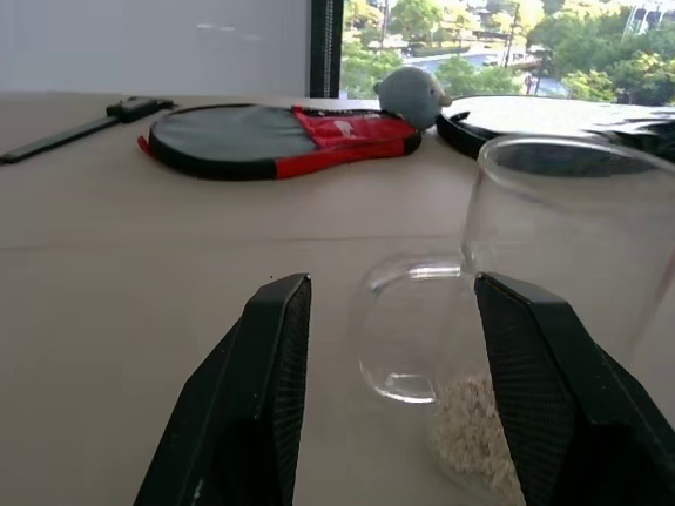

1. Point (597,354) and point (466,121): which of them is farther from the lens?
point (466,121)
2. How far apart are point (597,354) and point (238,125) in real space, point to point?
approximately 46.4 centimeters
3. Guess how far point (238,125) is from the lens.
approximately 48.4 centimeters
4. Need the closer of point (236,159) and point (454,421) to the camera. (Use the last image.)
point (454,421)
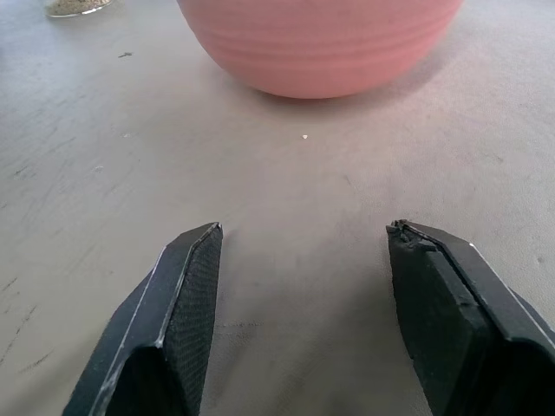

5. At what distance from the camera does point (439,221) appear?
approximately 10.8 centimeters
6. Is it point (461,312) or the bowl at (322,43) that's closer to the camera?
point (461,312)
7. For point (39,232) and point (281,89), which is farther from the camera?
point (281,89)
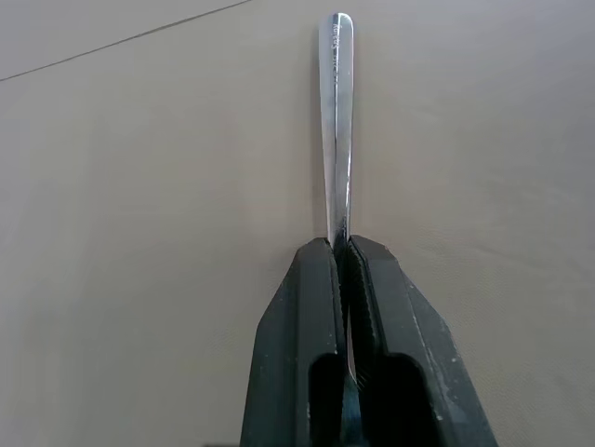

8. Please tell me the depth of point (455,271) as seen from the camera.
approximately 9.6 centimeters
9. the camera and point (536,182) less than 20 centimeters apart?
yes
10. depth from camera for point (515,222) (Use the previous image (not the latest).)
approximately 10.5 centimeters
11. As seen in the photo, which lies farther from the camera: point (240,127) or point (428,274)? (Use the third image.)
point (240,127)
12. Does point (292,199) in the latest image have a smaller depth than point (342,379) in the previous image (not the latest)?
no
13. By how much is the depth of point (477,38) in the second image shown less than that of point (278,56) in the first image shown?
64.0 centimeters
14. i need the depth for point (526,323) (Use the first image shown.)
approximately 7.4 centimeters
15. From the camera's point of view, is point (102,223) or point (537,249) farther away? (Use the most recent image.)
point (102,223)
